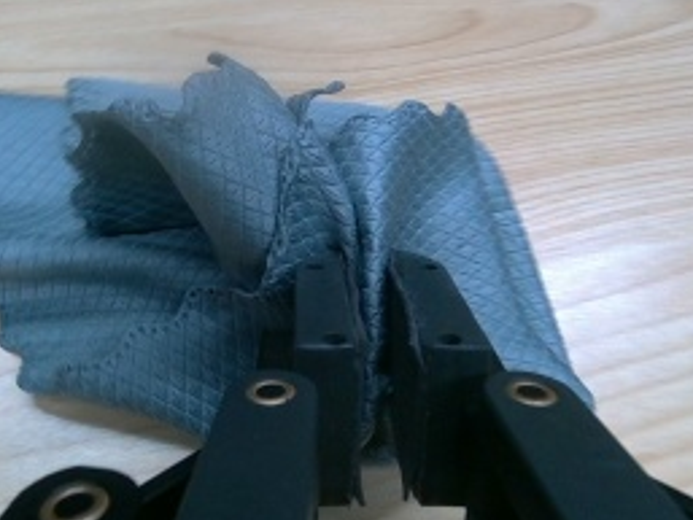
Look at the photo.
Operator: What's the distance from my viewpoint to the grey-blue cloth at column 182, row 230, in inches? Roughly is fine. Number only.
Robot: 5
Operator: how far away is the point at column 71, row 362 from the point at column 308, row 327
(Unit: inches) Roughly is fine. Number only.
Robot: 2
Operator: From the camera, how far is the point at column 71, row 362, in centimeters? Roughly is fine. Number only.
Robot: 10
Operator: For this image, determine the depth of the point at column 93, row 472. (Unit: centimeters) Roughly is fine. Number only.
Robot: 6
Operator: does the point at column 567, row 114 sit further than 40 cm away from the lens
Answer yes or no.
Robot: No.
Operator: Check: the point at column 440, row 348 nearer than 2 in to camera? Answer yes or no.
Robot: No.
